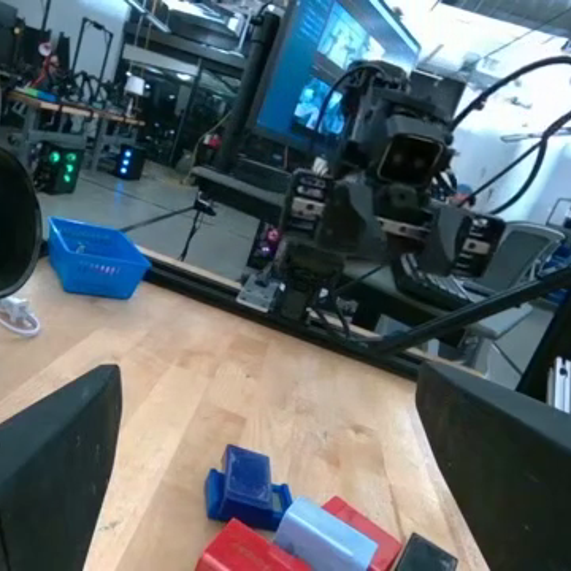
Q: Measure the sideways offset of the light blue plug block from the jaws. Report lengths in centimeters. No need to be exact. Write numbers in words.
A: Five centimetres right
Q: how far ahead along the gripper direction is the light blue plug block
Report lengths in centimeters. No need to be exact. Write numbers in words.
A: Fourteen centimetres
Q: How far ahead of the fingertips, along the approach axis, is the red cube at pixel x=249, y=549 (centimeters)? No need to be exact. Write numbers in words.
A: Thirteen centimetres
